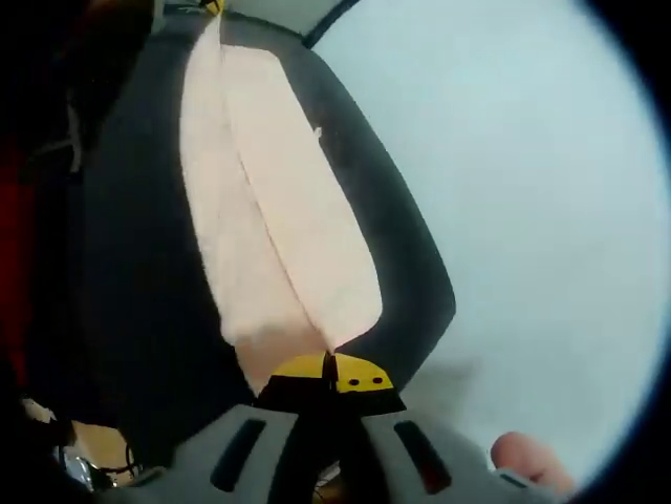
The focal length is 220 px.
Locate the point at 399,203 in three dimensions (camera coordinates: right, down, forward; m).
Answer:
(0.155, -0.116, 0.508)

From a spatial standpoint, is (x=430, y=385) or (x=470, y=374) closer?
(x=470, y=374)

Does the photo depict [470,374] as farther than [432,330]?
Yes

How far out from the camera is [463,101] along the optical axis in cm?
41.5

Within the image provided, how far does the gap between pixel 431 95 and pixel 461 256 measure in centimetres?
46.7

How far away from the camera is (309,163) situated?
1.115ft

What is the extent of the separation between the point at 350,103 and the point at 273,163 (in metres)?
0.504

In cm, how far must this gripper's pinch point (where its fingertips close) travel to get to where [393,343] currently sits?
22.0

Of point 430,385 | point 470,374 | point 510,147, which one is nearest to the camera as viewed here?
point 510,147

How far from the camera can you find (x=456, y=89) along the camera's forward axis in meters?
0.417

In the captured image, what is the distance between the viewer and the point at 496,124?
37.4cm

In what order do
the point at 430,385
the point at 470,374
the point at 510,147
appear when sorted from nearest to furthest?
1. the point at 510,147
2. the point at 470,374
3. the point at 430,385

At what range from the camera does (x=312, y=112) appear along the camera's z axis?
42.4cm

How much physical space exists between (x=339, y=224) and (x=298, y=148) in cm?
14.6

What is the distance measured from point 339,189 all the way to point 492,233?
396 millimetres

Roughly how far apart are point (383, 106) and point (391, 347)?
67.7cm

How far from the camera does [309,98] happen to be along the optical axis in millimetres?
449

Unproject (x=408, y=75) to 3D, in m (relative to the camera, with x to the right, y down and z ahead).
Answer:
(0.227, -0.548, 0.499)

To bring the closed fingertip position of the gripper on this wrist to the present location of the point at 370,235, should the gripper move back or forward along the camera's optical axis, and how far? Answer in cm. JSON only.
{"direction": "forward", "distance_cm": 24.7}

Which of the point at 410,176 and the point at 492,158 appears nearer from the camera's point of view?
the point at 492,158

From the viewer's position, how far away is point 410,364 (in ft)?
1.058

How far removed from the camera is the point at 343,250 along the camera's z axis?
313 mm

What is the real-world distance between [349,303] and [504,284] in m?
0.436

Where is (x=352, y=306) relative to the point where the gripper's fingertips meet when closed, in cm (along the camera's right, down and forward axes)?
(1.2, 1.6, 15.7)

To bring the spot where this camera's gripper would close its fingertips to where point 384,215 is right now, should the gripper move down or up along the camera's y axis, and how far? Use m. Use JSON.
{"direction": "up", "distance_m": 0.127}

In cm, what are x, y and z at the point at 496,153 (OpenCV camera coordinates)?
(39.6, -24.0, 39.8)

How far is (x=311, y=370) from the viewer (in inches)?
3.71
